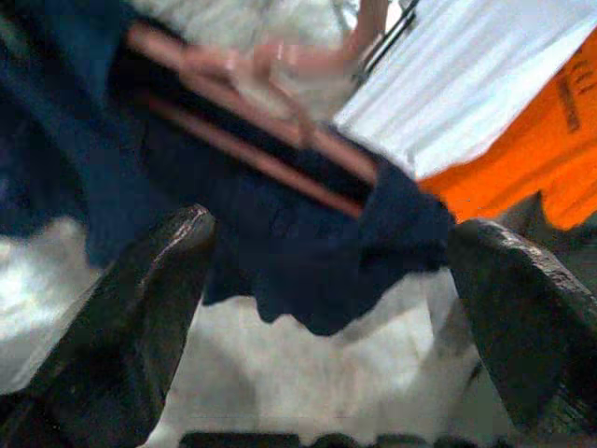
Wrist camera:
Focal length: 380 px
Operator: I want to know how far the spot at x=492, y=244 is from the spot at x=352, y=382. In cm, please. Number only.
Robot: 86.5
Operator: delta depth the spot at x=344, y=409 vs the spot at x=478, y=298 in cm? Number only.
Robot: 75.0
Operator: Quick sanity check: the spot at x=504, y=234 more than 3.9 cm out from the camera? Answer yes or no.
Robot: yes
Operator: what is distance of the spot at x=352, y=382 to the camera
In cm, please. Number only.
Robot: 86.6
